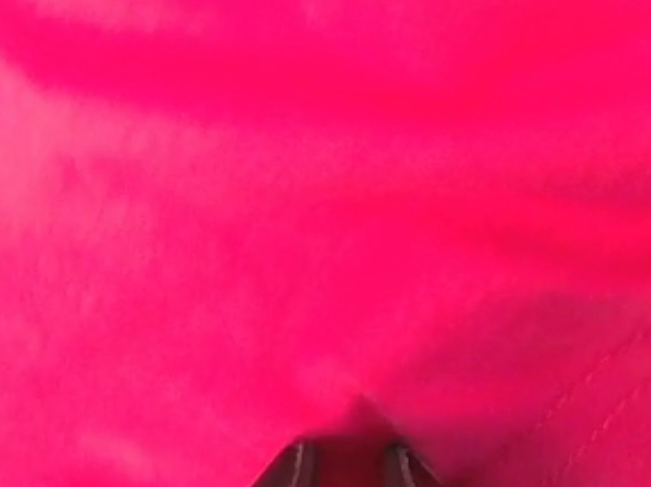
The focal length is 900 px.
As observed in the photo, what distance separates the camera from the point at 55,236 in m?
0.140

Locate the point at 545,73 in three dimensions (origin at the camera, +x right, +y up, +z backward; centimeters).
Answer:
(2.8, 2.2, -11.8)

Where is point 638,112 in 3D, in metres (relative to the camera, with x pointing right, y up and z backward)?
(0.040, 0.016, -0.114)

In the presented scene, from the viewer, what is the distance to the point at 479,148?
0.119 metres

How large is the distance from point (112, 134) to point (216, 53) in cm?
1.9

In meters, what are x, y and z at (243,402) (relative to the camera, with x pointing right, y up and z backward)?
(-0.013, -0.025, -0.139)

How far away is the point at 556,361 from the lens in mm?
126

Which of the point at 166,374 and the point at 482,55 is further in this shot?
the point at 166,374

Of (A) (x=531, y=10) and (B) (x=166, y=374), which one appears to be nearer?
(A) (x=531, y=10)

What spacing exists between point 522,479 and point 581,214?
0.141ft

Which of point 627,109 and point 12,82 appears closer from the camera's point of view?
point 627,109

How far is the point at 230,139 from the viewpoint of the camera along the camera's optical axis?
0.126m

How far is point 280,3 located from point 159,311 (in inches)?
1.91

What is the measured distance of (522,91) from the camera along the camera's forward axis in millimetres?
118

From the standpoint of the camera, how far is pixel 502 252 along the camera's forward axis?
0.123 m

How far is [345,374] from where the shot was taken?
5.16 inches

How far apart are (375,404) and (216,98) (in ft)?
0.162

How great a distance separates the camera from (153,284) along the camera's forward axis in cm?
13.7

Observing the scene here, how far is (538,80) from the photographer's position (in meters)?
0.118

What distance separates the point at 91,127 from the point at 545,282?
6.8cm
